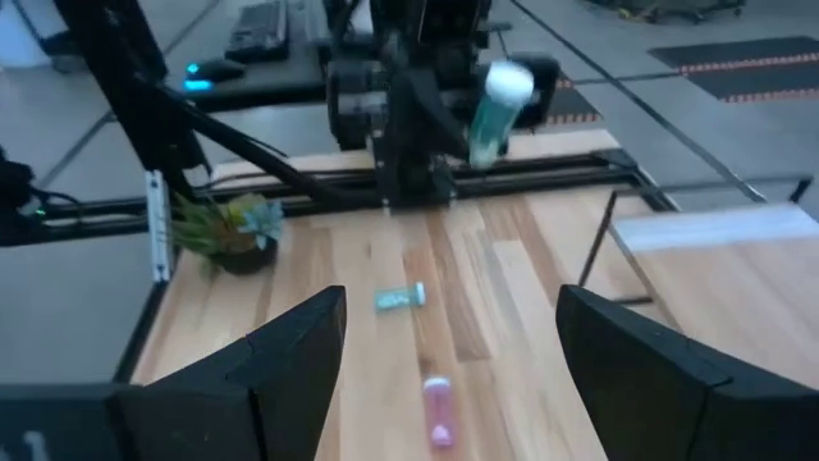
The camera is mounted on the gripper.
A time-of-flight sensor at the camera times light round trips. Which gives the shorter round trip: the pink bottle at 437,384 or the white cap at 509,78?

the white cap

Would a camera move just long enough to touch the pink bottle at 437,384 be too short to touch the white cap at 509,78?

no

Which is nearer to bumping into the bottom border of the picture: the white cap at 509,78 or the pink bottle at 437,384?

the pink bottle

